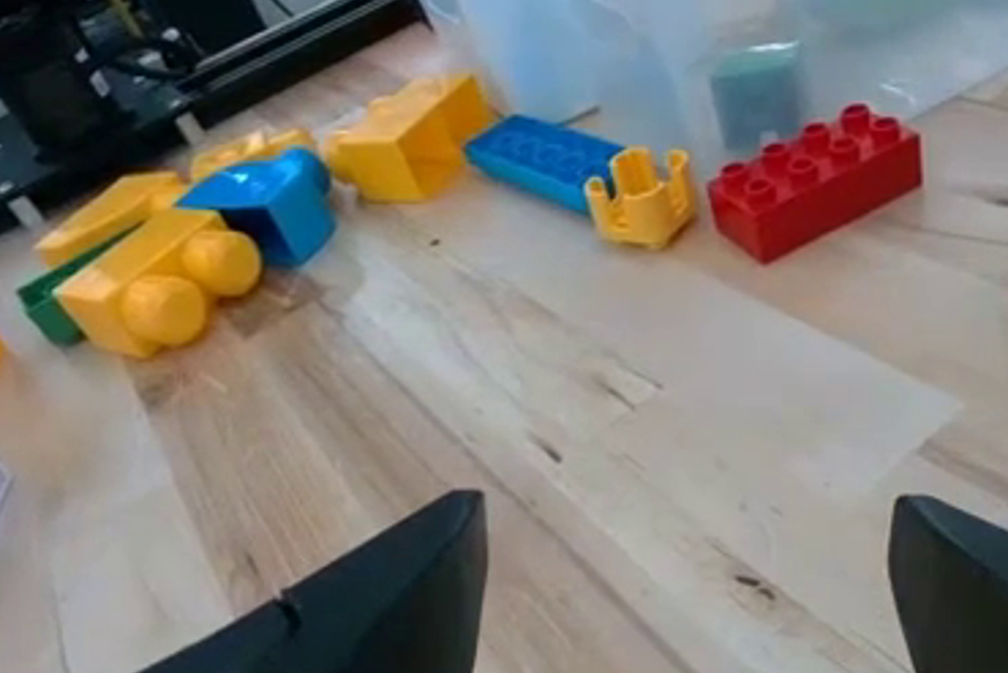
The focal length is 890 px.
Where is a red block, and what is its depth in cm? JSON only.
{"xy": [815, 181], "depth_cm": 28.4}
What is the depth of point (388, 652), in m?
0.072
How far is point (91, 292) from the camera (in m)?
0.350
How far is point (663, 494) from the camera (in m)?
0.228
